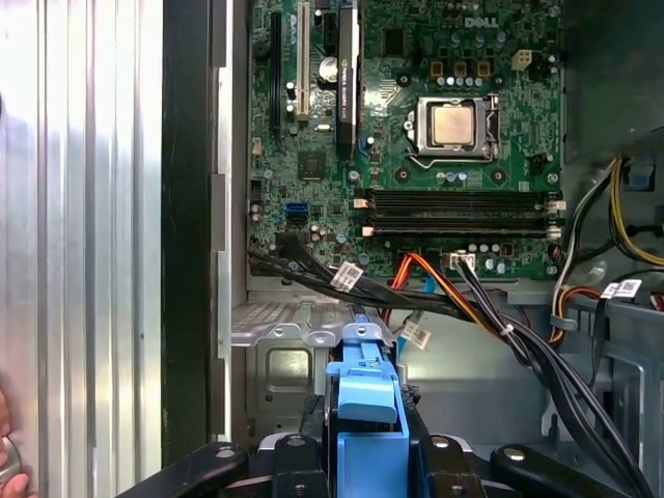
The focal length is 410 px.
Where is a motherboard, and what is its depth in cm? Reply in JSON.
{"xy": [405, 135], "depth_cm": 32.1}
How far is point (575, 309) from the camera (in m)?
0.294
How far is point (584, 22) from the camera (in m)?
0.305
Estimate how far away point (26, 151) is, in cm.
33.4
